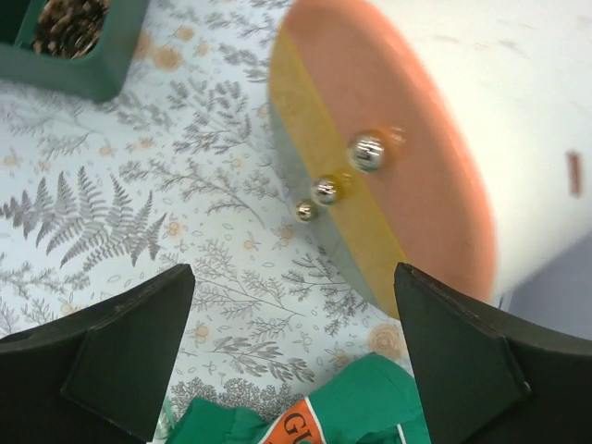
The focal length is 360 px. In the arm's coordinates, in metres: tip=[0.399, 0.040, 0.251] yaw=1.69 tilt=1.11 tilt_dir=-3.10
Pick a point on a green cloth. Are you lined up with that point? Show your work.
Green cloth: at (361, 406)
Where the gripper would land if it went straight down: (264, 296)
Gap right in the picture ≈ 0.082 m
Gap up in the picture ≈ -0.094 m
Picture right, in the arm's axes = (cos(yaw), sin(yaw)) = (cos(1.69), sin(1.69)) = (-0.119, 0.993)
Picture up, in the arm's axes = (-sin(yaw), cos(yaw)) = (-0.993, -0.119)
Move = gap right * picture right + gap up * picture up = 0.082 * (-0.119, 0.993) + (-0.094) * (-0.993, -0.119) = (0.084, 0.093) m
New position = tip + move = (0.399, 0.040) + (0.084, 0.093) = (0.483, 0.133) m
Length of the move = sqrt(0.084^2 + 0.093^2) = 0.125 m
Lined up (within 0.02 m)? 0.125 >= 0.02, so no
